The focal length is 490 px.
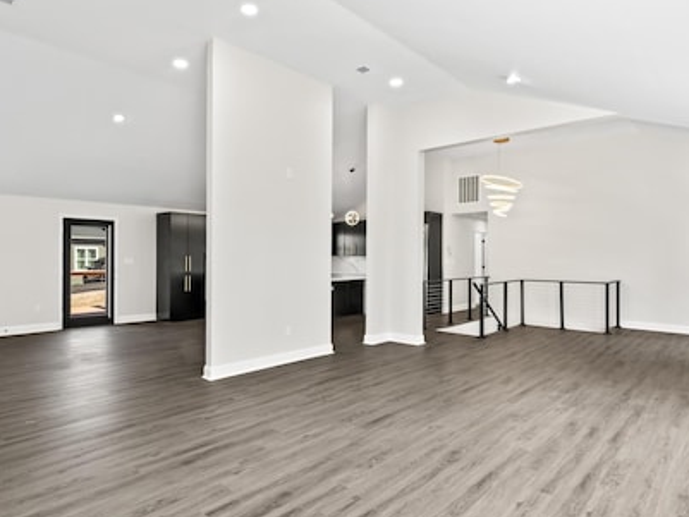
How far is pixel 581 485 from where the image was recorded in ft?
9.07

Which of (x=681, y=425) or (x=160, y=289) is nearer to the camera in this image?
(x=681, y=425)

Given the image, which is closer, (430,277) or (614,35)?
(614,35)

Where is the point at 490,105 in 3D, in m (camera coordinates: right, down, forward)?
(1.89, -2.00, 6.39)

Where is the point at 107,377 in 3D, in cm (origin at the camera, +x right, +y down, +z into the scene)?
(-251, 125, 510)

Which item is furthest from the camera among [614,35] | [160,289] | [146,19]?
[160,289]

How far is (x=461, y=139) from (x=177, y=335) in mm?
5245

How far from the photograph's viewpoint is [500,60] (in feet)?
12.8

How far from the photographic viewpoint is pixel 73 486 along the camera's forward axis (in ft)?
8.63

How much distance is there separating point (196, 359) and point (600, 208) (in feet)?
23.3

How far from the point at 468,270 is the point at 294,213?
722 centimetres

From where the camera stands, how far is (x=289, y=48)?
16.9ft

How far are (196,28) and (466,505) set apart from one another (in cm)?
456

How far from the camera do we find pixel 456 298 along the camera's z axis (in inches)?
442

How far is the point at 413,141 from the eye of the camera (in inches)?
278

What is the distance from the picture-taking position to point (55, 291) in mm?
8374

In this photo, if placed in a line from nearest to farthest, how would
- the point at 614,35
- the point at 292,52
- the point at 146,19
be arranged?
the point at 614,35
the point at 146,19
the point at 292,52

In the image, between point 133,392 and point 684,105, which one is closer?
point 684,105

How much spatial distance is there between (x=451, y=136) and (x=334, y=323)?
4.08 meters

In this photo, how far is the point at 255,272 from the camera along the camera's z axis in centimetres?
536

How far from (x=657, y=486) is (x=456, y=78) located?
4.53 m

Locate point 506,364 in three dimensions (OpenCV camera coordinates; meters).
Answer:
(1.84, 1.22, 5.71)

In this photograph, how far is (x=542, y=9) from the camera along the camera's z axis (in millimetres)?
2625
